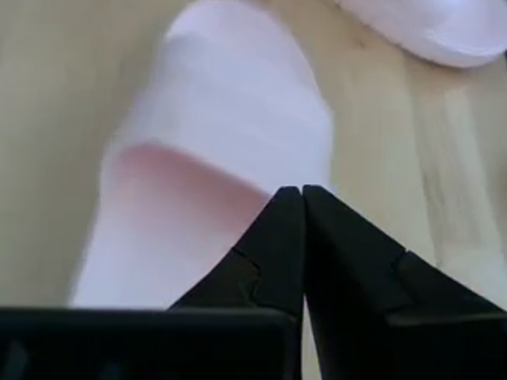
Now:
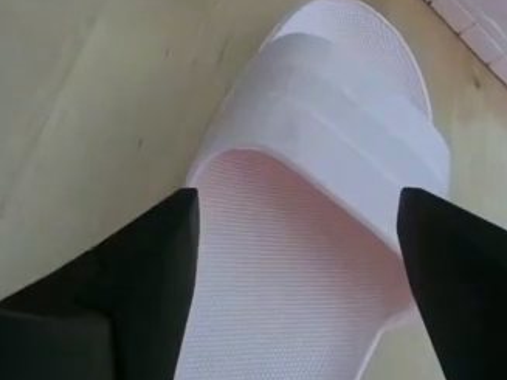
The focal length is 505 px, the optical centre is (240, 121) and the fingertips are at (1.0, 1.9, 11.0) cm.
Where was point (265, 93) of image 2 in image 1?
[151, 94]
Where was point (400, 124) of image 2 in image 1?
[279, 96]
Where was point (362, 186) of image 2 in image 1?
[248, 156]
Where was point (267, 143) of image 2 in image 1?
[156, 136]
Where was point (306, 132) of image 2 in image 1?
[190, 121]
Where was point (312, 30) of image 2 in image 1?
[193, 30]
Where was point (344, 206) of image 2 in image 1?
[234, 176]
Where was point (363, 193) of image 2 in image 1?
[249, 161]
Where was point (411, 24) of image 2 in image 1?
[293, 5]
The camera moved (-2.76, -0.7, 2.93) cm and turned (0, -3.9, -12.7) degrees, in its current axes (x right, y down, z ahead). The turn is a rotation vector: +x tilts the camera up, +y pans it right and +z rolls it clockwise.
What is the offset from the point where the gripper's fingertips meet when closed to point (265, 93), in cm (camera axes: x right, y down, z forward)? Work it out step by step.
Same point in image 1: (151, 94)
Lens distortion: small
Without the rotation = (151, 94) rotated by (0, 3.9, 12.7) degrees = (194, 79)
Disparity in x = 194 - 265 = -71 px
Pixels from centre = 194 - 240 = -46 px
Depth = (focal length * move right - pixels from centre * move ahead) / disparity = (505 * (-2.76) - (-46) * 2.93) / (-71) = (-1393.8 - (-134.78)) / (-71) = -1259.02 / (-71) = 17.7 cm
Right of the camera = (x - centre x) * depth / focal length = (265 - 240) * 17.7 / 505 = 0.9 cm
Down from the camera = (y - centre y) * depth / focal length = (93 - 121) * 17.7 / 505 = -1.0 cm
From the fingertips = (right, down, depth) - fingertips = (0.9, -1.0, 17.7) - (1.0, 1.9, 11.0) = (-0.1, -2.9, 6.7) cm
Between the fingers? no
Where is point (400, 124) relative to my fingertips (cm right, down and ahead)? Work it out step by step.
Same point in image 1: (279, 96)
Lens distortion: small
Without the rotation = (279, 96) rotated by (0, 3.9, 12.7) degrees = (318, 109)
Disparity in x = 318 - 400 = -82 px
Pixels from centre = 318 - 240 = 78 px
Depth = (focal length * move right - pixels from centre * move ahead) / disparity = (505 * (-2.76) - 78 * 2.93) / (-82) = (-1393.8 - 228.54) / (-82) = -1622.34 / (-82) = 19.8 cm
Right of the camera = (x - centre x) * depth / focal length = (400 - 240) * 19.8 / 505 = 6.3 cm
Down from the camera = (y - centre y) * depth / focal length = (124 - 121) * 19.8 / 505 = 0.1 cm
From the fingertips = (right, down, depth) - fingertips = (6.3, 0.1, 19.8) - (1.0, 1.9, 11.0) = (5.3, -1.8, 8.8) cm
Between the fingers? no
